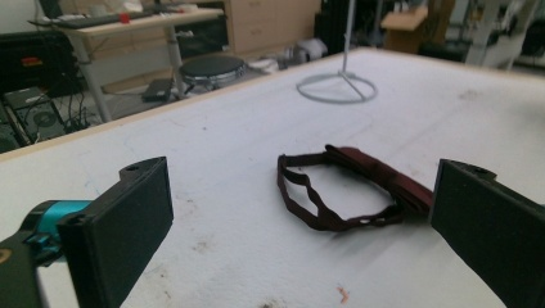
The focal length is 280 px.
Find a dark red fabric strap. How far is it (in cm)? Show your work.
Position in the image: (411, 195)
Opposite edges: (282, 194), (410, 178)
Apparent size = sqrt((410 - 282)^2 + (194 - 178)^2) = 129 px
True size ≈ 11.2 cm
Depth = focal length * true size / apparent size = 280 * 11.2 / 129 = 24.3 cm
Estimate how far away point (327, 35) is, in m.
2.90
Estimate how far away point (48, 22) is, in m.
1.30
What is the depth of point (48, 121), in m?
1.36
